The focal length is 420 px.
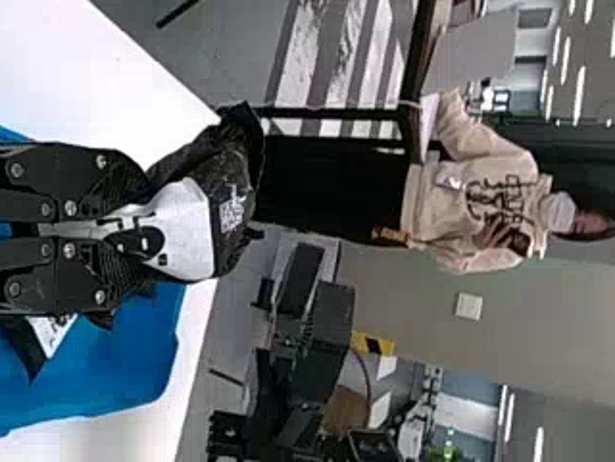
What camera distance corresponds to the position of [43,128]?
1.317ft

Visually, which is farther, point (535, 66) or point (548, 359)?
point (535, 66)

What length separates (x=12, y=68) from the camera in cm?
36.7

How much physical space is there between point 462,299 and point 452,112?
118.8 cm

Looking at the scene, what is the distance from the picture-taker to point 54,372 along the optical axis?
0.44 meters

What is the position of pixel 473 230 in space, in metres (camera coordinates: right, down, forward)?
(0.591, -0.003, 1.521)

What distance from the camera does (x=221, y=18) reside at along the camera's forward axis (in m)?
1.89

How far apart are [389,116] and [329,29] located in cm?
212.3

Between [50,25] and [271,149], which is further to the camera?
[271,149]

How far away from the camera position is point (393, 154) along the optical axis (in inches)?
66.52

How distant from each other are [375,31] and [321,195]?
10.110 ft

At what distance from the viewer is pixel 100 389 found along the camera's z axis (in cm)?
44.5

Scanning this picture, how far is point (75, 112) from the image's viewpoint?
0.43 meters

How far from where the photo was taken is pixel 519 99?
8.71m

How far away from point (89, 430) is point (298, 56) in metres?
2.55

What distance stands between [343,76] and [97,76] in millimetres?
3220

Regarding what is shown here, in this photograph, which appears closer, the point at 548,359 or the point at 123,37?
the point at 123,37

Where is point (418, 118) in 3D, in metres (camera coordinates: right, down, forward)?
(0.331, -0.340, 1.273)

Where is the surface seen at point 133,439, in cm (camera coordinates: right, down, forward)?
(-25.1, 30.1, 58.1)

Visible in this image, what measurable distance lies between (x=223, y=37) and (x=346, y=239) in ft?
3.62

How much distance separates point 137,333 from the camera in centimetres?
51.6

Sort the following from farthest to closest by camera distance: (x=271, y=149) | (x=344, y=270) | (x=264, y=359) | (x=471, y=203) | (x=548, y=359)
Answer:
(x=344, y=270) > (x=548, y=359) > (x=271, y=149) > (x=471, y=203) > (x=264, y=359)

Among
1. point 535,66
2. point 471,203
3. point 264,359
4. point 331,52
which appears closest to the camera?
point 264,359
